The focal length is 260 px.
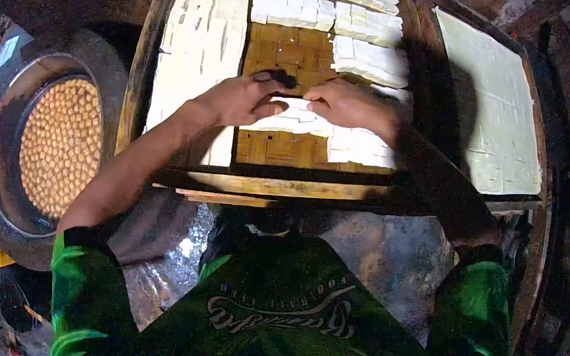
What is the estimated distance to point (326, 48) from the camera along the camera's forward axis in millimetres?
493

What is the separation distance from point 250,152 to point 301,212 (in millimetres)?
966

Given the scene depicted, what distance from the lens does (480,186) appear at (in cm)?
54.4

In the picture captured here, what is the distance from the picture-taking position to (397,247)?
157.5cm

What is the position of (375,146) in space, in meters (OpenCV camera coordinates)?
(0.172, -0.057, 0.469)

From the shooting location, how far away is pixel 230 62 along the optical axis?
0.445 metres

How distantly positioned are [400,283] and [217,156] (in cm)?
165.2

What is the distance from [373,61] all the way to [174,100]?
403mm

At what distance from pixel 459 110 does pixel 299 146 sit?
1.412ft

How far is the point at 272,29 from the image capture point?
48.1 cm

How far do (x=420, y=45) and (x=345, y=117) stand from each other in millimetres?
354

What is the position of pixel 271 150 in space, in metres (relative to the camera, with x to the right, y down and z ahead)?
(-0.024, -0.049, 0.462)

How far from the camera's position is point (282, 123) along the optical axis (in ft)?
1.474

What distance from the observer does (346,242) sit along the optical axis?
148.4cm

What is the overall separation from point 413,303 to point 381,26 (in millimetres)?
1838

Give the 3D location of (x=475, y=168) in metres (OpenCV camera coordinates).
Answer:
(0.494, -0.016, 0.537)

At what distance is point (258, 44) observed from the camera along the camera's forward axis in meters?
0.475

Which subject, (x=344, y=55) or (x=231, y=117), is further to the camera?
(x=344, y=55)

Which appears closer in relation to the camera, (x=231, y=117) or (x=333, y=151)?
(x=231, y=117)

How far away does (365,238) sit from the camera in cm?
153.1
